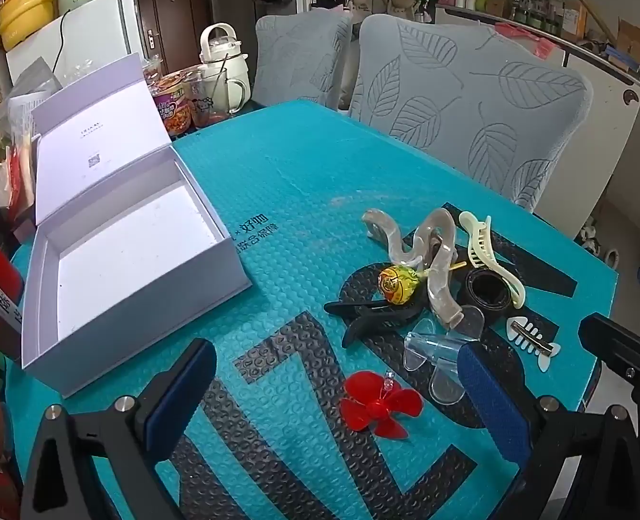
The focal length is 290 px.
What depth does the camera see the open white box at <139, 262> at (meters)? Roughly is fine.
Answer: 0.26 m.
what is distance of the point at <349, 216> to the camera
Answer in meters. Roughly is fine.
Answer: 0.29 m.
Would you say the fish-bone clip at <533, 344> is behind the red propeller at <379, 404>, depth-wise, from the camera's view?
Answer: Yes.
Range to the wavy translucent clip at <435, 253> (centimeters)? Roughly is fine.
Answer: 21 cm.
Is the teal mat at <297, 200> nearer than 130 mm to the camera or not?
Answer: No.
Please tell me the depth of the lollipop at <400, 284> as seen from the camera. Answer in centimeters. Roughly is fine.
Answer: 19 cm.
